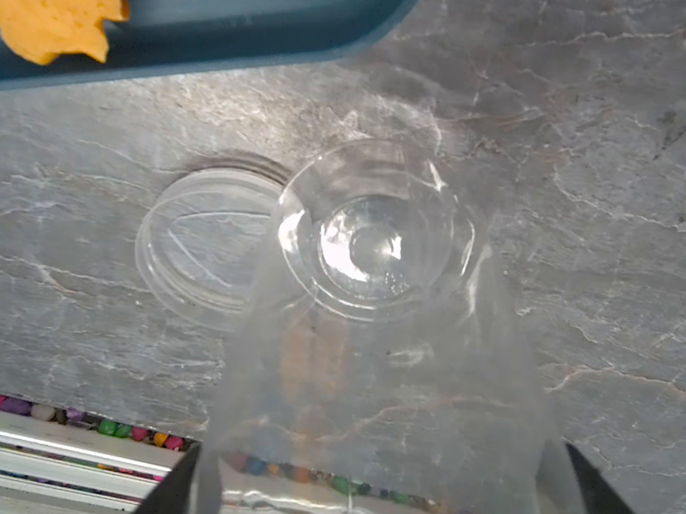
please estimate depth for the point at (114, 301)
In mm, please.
210mm
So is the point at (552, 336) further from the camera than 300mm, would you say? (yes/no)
no
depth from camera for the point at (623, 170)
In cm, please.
15.9cm
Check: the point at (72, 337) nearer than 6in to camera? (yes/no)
no
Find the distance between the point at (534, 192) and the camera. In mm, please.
166mm
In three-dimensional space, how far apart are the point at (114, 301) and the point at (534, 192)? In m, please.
0.173m
